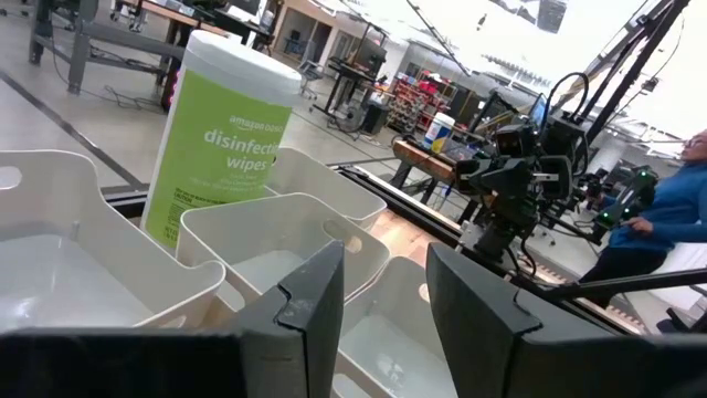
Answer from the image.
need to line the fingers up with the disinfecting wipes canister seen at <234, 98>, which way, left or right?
left
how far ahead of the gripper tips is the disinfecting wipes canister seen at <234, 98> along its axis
about 21.4 cm
